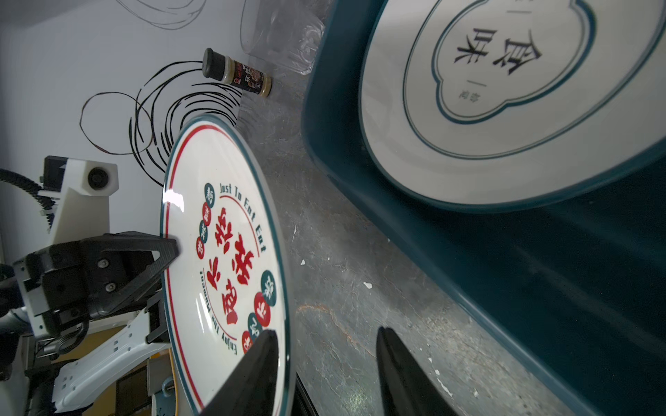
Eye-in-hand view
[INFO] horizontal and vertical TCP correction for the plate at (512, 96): Right by 113 mm, up by 80 mm.
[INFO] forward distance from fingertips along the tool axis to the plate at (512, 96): 89 mm.
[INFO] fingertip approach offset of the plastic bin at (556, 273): 45 mm.
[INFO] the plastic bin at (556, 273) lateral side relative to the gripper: Right.
